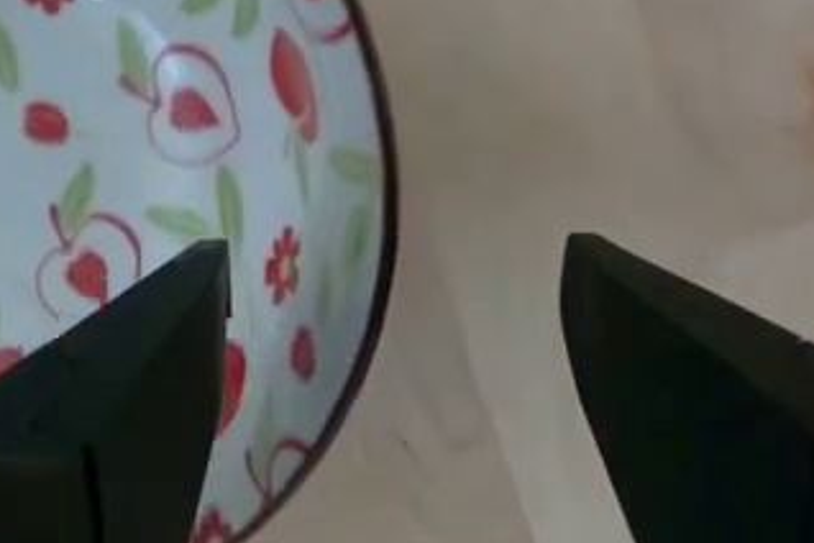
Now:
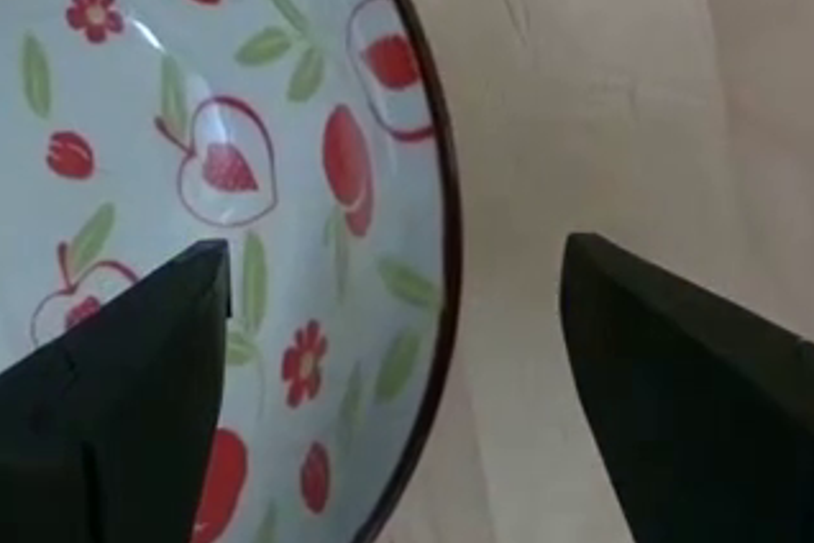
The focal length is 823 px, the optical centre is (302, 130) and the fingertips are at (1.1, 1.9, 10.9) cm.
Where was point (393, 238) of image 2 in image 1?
[336, 130]
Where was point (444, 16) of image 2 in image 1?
out of view
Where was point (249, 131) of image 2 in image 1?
[205, 73]
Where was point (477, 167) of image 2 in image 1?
[401, 57]
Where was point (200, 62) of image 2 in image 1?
[151, 17]
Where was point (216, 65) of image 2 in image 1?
[165, 17]
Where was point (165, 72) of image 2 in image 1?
[120, 32]
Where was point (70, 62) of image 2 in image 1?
[32, 36]
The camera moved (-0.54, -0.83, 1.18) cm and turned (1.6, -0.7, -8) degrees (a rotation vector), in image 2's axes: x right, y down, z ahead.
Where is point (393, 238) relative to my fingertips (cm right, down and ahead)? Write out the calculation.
Same point in image 1: (336, 130)
Lens distortion: small
Without the rotation = (336, 130) rotated by (-1.6, 0.7, 8) degrees = (344, 158)
Shift in y = 158 - 238 = -80 px
Pixels from centre = 158 - 130 = 28 px
Depth = (focal length * move down - pixels from centre * move ahead) / shift = (823 * (-0.83) - 28 * 1.18) / (-80) = (-683.09 - 33.04) / (-80) = -716.13 / (-80) = 9.0 cm
Right of the camera = (x - centre x) * depth / focal length = (393 - 302) * 9.0 / 823 = 1.0 cm
Down from the camera = (y - centre y) * depth / focal length = (238 - 130) * 9.0 / 823 = 1.2 cm
Offset = (right, down, depth) - fingertips = (1.0, 1.2, 9.0) - (1.1, 1.9, 10.9) = (-0.1, -0.7, -1.9) cm
Between the fingers? maybe
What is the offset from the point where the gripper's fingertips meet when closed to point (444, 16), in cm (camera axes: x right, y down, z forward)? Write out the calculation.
Same point in image 1: out of view, so can't triangulate
Estimated depth ≈ 12.4 cm
Right of the camera = (x - centre x) * depth / focal length = (444 - 302) * 12.4 / 823 = 2.1 cm
Down from the camera = (y - centre y) * depth / focal length = (16 - 130) * 12.4 / 823 = -1.7 cm
Offset = (right, down, depth) - fingertips = (2.1, -1.7, 12.4) - (1.1, 1.9, 10.9) = (1.0, -3.6, 1.5) cm
Between the fingers? no
